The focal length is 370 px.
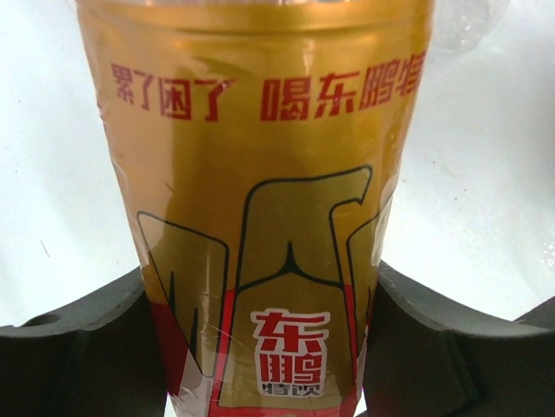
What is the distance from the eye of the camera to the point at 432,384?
0.225 ft

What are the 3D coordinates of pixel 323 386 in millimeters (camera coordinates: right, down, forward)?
(12, 46, 96)

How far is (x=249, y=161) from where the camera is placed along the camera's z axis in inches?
2.48

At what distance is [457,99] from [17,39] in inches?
20.88

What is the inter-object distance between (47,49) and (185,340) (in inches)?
19.92

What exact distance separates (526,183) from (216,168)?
1.015 feet

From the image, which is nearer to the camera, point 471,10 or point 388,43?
point 388,43

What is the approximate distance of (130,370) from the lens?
0.084m

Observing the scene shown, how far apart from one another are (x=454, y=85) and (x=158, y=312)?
316mm

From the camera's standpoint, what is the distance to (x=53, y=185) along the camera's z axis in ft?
1.396

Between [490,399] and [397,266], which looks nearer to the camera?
[490,399]

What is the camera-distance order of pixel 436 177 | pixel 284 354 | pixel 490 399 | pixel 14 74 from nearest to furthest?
pixel 490 399 < pixel 284 354 < pixel 436 177 < pixel 14 74

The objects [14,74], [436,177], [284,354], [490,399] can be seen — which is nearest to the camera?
[490,399]

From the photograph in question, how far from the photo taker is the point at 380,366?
0.101m

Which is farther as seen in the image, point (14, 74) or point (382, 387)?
point (14, 74)

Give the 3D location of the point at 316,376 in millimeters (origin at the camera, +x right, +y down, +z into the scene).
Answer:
(10, 42, 93)

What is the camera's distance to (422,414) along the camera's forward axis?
75 mm

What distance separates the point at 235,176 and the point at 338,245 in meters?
0.026

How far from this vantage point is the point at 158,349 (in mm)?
103

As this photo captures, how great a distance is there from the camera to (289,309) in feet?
0.264

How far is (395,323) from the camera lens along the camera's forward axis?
8.9cm

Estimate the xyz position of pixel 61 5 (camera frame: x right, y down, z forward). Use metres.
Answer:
(-0.272, -0.255, 0.457)

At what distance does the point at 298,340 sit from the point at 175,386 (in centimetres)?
4.1
